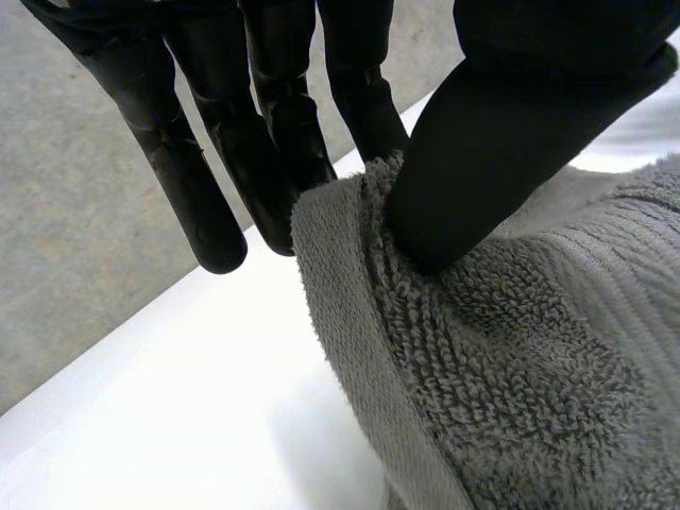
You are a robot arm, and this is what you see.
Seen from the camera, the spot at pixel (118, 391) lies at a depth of 19.5 inches.
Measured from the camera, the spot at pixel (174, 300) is 24.8 inches away.
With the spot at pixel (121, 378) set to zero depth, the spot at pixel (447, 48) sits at 12.6 inches.
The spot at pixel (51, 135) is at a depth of 22.0 inches.
